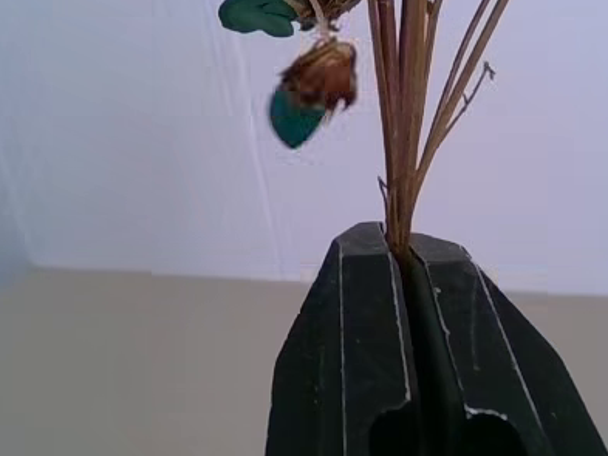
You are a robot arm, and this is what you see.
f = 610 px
### camera distance: the spot at <406, 152> less than the spot at <14, 127>?
(A) Yes (B) No
A

### Depth-wise, which is further back, the spot at <297, 210> or the spot at <392, 251>?
(A) the spot at <392, 251> (B) the spot at <297, 210>
B

### Which lies at the greater depth: the spot at <184, 5> or the spot at <418, 82>?
(A) the spot at <184, 5> (B) the spot at <418, 82>
A

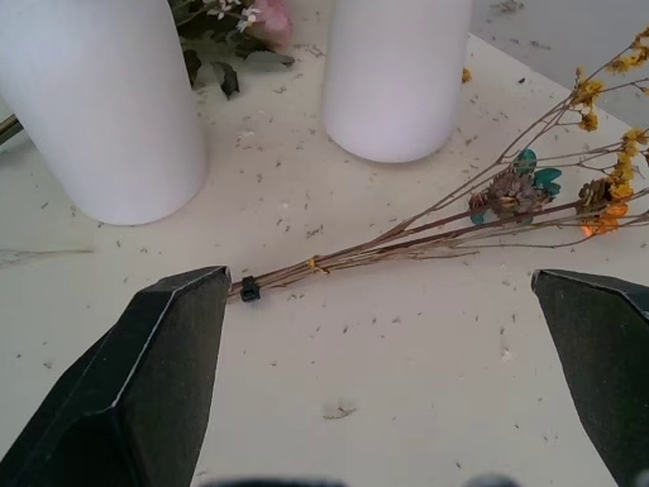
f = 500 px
### camera distance: the spot at <301, 34> less than the spot at <146, 154>?
(A) Yes (B) No
B

### Depth-wise, which is further back, the spot at <68, 81> or the spot at <222, 72>?
(A) the spot at <222, 72> (B) the spot at <68, 81>
A

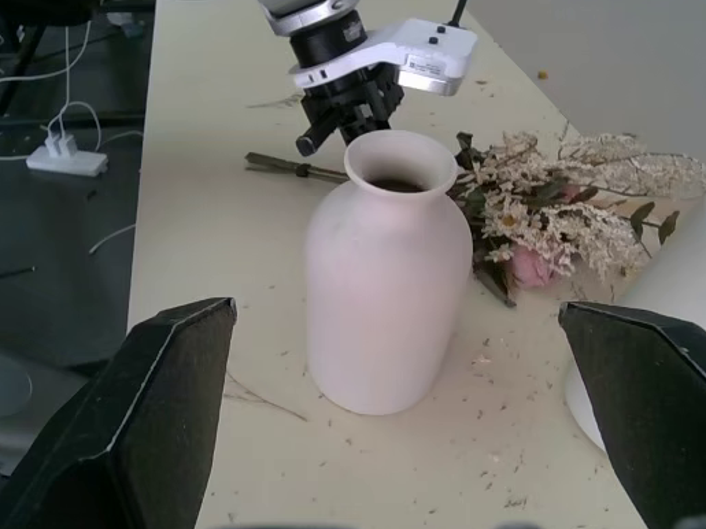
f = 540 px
### camera distance: the spot at <546, 137> less than the spot at <699, 473>?
(A) Yes (B) No
B

### Depth-wise, which is further back, the spot at <315, 137> or the spot at <420, 244>?
(A) the spot at <315, 137> (B) the spot at <420, 244>
A

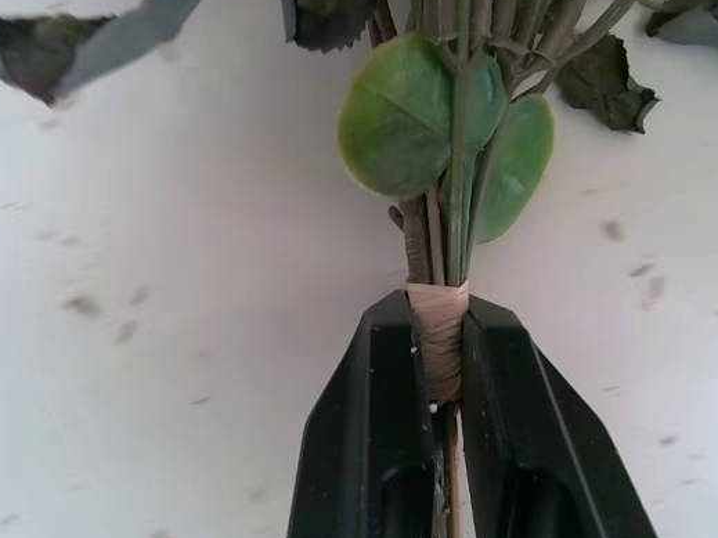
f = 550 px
### camera distance: the spot at <54, 278> less than the spot at <505, 183>?
(A) No (B) Yes
A

### Depth-wise, which is further back, the spot at <584, 68> or the spot at <424, 403>?
(A) the spot at <424, 403> (B) the spot at <584, 68>
B

